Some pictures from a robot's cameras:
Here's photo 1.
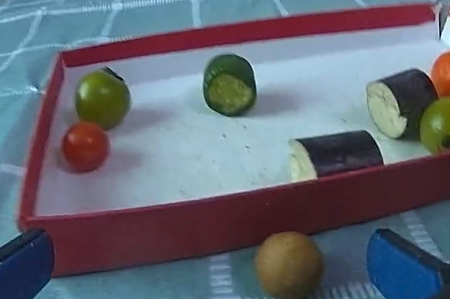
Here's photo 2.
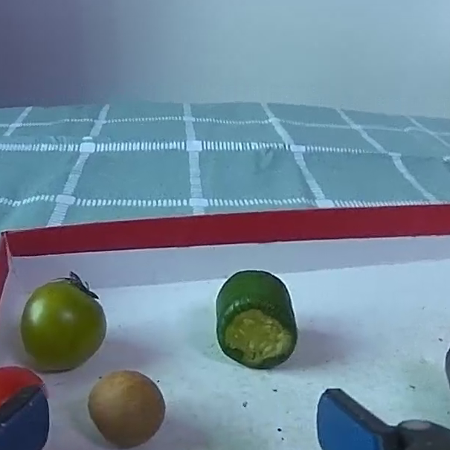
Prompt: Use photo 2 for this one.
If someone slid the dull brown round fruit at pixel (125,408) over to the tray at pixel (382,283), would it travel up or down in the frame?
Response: up

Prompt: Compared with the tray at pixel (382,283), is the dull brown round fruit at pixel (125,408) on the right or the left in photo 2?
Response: left

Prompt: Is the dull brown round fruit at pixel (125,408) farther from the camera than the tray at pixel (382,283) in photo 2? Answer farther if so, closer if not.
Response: closer

